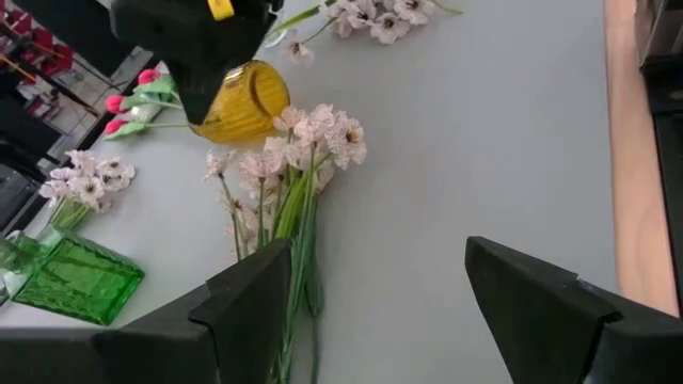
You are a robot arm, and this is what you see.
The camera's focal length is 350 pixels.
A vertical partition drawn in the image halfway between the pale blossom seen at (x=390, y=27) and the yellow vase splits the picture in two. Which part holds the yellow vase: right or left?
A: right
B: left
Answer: B
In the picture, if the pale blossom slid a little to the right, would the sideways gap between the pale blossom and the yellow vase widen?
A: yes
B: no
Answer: A
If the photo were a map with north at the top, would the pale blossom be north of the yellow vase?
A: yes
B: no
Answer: A
